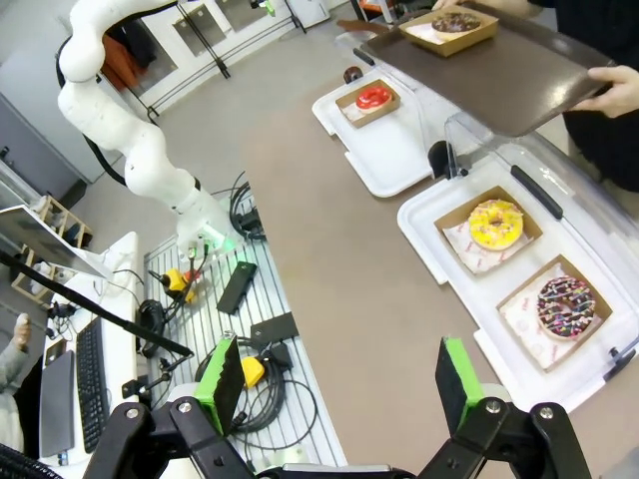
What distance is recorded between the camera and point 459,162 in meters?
0.61

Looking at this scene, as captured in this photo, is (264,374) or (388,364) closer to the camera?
(388,364)

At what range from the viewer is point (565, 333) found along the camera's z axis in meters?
0.41

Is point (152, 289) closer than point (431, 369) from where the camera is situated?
No

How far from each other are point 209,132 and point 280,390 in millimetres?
2884

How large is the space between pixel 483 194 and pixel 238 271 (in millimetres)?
651

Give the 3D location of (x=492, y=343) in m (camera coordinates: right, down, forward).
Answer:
(0.248, 0.139, 0.469)

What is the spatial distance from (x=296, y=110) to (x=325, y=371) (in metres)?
0.78

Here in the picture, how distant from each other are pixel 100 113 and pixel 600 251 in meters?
1.03

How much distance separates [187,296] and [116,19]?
29.88 inches

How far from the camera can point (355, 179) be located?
78.3 centimetres

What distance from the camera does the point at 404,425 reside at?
0.48 metres

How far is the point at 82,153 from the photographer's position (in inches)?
147.42

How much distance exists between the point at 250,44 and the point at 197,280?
3739mm

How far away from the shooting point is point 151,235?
2716 mm

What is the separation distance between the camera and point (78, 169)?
386.1 cm

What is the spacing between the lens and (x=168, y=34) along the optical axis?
3.38 m

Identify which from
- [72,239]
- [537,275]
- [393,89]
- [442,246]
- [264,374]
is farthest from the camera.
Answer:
[72,239]

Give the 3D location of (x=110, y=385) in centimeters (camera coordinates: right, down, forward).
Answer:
(-60.3, 39.8, 86.7)

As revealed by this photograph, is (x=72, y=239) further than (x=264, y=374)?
Yes

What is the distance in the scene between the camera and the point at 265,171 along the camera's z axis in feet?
3.07

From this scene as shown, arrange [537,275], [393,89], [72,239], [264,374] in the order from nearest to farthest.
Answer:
[537,275] → [264,374] → [393,89] → [72,239]

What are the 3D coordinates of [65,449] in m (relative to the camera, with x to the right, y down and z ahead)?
(-0.780, 0.620, 0.784)
